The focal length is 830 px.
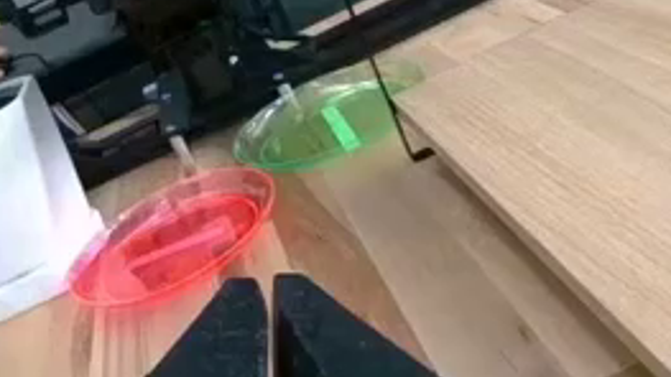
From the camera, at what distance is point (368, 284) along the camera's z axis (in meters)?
0.45

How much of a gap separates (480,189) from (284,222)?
0.555 ft

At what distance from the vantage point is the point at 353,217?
51.5 cm

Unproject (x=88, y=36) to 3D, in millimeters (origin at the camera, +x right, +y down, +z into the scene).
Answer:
(-319, -196, 1033)

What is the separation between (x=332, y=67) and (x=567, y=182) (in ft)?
1.34

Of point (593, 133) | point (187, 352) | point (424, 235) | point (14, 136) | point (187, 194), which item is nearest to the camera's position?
point (187, 352)

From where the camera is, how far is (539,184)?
0.39 metres

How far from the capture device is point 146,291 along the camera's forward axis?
0.53 metres

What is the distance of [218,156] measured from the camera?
0.69 m

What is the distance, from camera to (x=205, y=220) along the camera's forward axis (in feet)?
1.93

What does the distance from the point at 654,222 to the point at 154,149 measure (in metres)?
0.50

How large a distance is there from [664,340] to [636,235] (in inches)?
2.30

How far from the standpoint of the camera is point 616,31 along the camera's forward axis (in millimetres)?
492

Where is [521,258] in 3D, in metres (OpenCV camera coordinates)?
(0.086, 0.033, 0.420)

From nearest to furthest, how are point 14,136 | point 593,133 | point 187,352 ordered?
1. point 187,352
2. point 593,133
3. point 14,136

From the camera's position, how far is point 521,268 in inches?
16.30

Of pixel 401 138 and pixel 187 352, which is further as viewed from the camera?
pixel 401 138

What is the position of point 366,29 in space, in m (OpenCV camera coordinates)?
(0.025, -0.148, 0.783)

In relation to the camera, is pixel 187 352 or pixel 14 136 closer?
pixel 187 352

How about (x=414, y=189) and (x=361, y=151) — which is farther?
(x=361, y=151)

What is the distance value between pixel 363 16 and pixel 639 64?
39.4cm

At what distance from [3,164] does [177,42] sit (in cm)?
24.7

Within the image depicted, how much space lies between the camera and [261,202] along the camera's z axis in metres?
0.58
